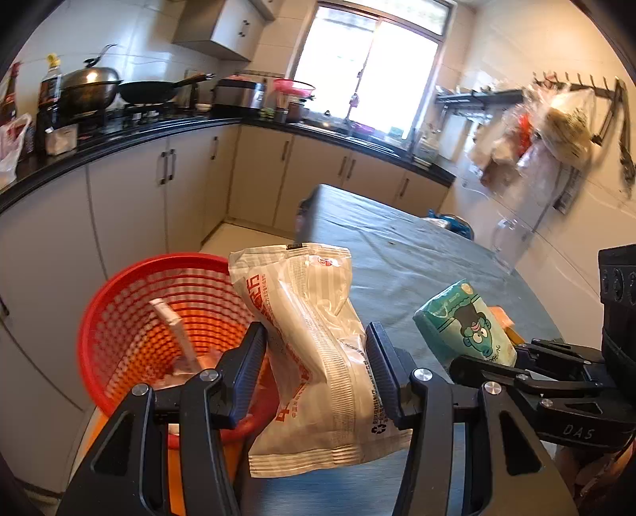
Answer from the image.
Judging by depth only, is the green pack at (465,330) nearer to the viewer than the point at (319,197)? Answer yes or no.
yes

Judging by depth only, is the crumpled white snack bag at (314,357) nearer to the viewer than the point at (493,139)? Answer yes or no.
yes

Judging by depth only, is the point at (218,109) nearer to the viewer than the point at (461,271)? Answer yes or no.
no

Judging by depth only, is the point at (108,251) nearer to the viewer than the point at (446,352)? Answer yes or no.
no

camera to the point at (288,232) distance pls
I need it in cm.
172.9 centimetres

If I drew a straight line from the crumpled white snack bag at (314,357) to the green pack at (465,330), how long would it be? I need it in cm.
10.2 centimetres

